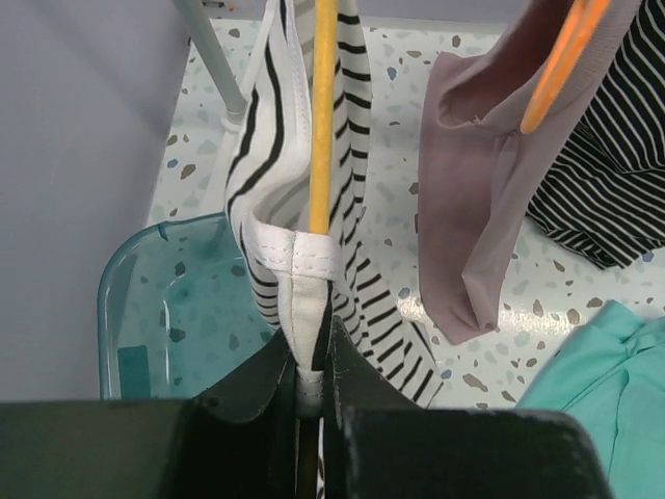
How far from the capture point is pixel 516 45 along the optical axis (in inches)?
9.30

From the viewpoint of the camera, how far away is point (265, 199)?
0.387 ft

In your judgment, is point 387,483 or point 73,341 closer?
point 387,483

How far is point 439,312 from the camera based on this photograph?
1.551ft

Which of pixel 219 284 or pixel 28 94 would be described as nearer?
pixel 28 94

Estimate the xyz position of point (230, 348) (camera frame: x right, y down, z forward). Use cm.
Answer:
(-13.1, 11.5, 48.5)

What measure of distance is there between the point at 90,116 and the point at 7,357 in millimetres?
270

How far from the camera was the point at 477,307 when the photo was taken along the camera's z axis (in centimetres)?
43.8

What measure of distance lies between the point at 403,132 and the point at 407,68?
0.325ft

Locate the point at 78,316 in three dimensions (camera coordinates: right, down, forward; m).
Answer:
(-0.311, 0.076, 0.479)

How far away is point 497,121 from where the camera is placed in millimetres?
267

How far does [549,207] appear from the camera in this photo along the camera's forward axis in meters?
0.461

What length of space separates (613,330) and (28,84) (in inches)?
25.66

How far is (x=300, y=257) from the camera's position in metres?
0.103

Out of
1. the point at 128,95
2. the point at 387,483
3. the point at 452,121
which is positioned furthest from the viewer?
the point at 128,95

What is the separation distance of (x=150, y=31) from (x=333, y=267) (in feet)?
1.951

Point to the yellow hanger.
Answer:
[324,114]

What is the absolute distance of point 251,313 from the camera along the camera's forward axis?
1.618 feet
